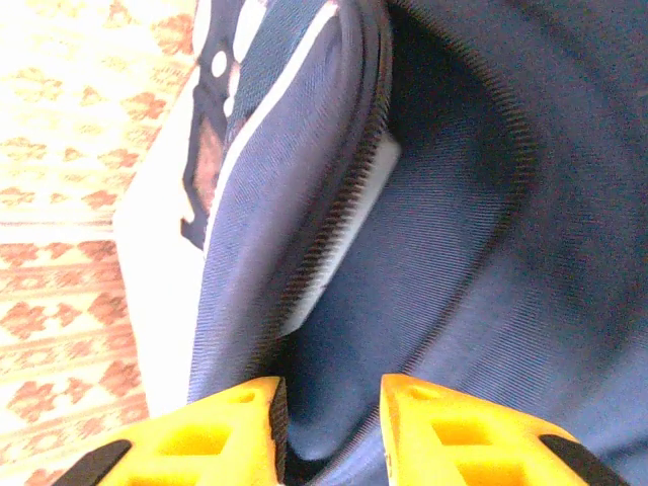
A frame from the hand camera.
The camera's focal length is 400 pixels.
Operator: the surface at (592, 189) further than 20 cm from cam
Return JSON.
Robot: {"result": false}
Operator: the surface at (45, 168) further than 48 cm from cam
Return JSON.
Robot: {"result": true}
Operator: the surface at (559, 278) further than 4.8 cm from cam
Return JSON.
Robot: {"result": true}
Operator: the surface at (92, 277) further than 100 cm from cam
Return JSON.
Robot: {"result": false}
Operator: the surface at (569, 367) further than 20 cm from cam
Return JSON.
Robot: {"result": false}
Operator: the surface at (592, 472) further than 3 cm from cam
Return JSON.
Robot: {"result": true}
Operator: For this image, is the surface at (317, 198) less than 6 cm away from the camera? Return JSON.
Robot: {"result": false}
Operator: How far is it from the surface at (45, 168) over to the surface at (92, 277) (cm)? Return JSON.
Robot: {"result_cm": 24.7}
